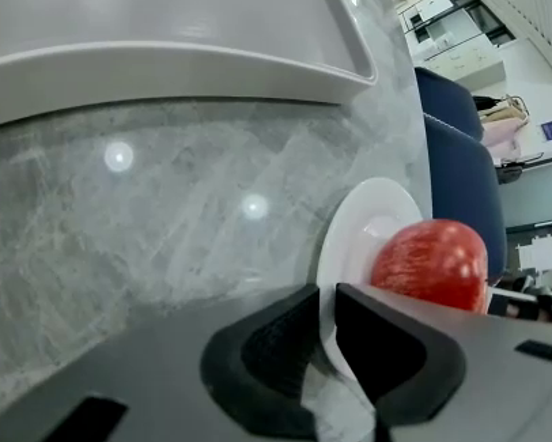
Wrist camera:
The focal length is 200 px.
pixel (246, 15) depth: 9.4 cm.
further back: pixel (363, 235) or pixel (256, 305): Pixel (363, 235).
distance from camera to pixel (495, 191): 23.2 cm.
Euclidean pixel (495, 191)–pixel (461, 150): 10.3 cm.
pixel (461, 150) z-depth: 27.3 cm.
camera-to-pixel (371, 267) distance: 13.1 cm.
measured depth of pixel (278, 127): 11.2 cm.
